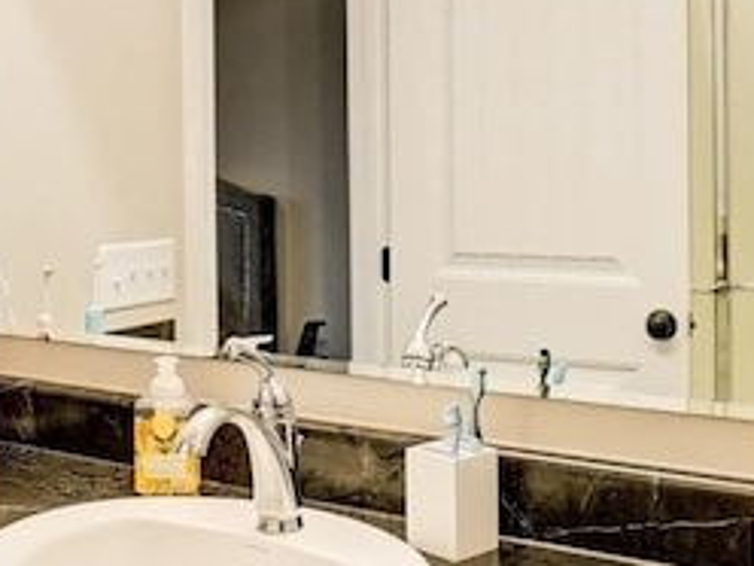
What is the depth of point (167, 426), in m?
1.66
